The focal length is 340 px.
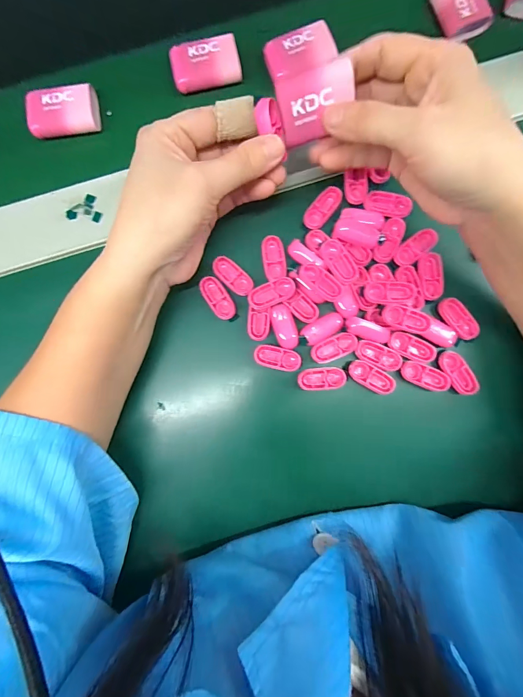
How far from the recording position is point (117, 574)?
0.758 ft

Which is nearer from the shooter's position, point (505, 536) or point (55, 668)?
point (55, 668)

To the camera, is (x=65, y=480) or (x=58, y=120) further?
(x=58, y=120)

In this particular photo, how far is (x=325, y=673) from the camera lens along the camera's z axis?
154 millimetres

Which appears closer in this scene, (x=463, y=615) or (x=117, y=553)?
(x=463, y=615)

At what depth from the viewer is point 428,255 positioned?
248mm

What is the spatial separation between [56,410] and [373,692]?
21.8cm

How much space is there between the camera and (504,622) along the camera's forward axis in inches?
6.69

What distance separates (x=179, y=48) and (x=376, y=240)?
0.21 metres

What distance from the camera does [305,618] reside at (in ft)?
0.57

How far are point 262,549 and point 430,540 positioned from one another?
110 millimetres

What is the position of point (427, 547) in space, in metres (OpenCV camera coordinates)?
(0.105, 0.126, 0.215)

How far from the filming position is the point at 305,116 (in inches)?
7.65

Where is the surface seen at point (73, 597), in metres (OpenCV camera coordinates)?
(-0.105, 0.140, 0.190)

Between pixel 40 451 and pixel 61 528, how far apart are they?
4.2 centimetres

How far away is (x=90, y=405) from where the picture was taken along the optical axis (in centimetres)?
20.0

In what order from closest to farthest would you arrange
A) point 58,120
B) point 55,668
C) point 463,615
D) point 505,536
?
point 55,668 → point 463,615 → point 505,536 → point 58,120

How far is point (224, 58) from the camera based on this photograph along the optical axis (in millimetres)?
258

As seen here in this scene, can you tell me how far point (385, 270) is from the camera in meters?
0.25

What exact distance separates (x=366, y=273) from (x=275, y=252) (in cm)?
6.9

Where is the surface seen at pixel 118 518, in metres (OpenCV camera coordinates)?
(-0.096, 0.114, 0.229)

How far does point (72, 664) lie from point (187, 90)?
0.37 meters

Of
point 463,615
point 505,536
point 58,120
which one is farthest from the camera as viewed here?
point 58,120
